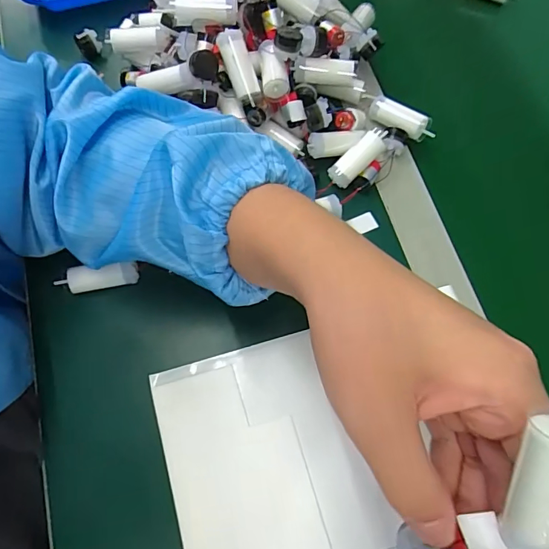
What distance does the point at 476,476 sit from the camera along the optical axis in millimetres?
203

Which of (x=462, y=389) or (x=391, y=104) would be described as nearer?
(x=462, y=389)

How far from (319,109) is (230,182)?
0.180 meters

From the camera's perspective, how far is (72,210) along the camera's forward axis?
270mm

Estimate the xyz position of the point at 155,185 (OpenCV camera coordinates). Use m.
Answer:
(-0.062, -0.046, 0.229)

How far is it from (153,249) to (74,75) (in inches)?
4.78

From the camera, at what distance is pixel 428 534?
0.171 m

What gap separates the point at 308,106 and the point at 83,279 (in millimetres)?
223

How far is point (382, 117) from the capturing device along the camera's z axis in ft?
1.268

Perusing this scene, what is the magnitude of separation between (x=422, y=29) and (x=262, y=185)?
1.599 ft

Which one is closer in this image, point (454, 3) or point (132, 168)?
point (132, 168)

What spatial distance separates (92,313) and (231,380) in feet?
0.389

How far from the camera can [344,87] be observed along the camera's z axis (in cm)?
38.7

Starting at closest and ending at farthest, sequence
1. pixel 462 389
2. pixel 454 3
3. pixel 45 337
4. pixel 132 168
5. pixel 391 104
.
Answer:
pixel 462 389 < pixel 132 168 < pixel 45 337 < pixel 391 104 < pixel 454 3

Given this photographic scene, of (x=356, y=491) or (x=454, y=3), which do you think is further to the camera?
(x=454, y=3)

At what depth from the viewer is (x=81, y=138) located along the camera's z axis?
0.248m

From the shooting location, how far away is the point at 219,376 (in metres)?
0.316

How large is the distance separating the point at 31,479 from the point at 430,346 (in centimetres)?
26.6

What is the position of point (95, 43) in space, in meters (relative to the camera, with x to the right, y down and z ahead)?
(-0.171, -0.220, 0.419)

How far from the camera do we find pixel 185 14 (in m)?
0.352

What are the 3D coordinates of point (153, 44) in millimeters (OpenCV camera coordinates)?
(-105, -201, 384)

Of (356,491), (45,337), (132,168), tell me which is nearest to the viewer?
(132,168)

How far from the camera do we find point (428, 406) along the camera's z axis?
6.79 inches
